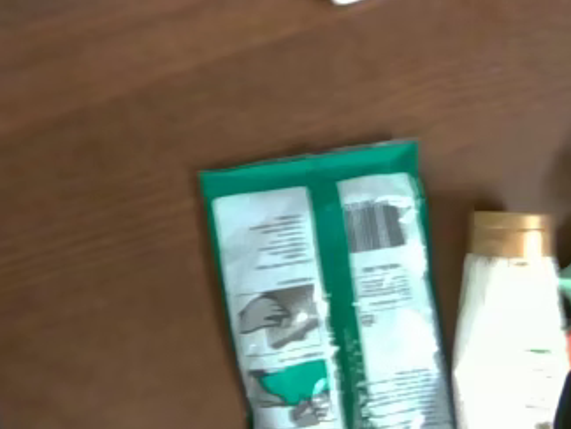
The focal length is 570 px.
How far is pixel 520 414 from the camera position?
0.34 meters

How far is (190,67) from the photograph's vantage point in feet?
1.25

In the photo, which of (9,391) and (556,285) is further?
(9,391)

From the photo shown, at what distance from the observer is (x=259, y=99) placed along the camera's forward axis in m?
0.38

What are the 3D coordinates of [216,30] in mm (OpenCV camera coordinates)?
(-46, -123, 380)

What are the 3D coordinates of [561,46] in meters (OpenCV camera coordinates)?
(0.187, -0.114, 0.386)

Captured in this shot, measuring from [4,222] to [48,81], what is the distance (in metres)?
0.10

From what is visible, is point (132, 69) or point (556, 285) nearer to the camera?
point (556, 285)

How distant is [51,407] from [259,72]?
25.8 centimetres

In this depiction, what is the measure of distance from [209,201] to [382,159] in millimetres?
113

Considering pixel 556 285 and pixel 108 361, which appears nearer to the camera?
pixel 556 285

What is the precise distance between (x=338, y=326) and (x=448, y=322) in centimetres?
7.6

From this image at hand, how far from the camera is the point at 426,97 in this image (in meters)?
0.38

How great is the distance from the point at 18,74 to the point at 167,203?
0.13m

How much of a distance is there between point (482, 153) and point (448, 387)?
0.15 m

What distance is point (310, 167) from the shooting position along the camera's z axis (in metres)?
0.36

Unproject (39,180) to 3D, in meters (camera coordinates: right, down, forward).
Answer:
(-0.163, -0.023, 0.374)

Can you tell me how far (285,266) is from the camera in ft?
1.17

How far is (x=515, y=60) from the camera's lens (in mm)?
385

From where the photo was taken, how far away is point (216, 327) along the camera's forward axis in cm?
37.4

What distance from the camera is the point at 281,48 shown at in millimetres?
381
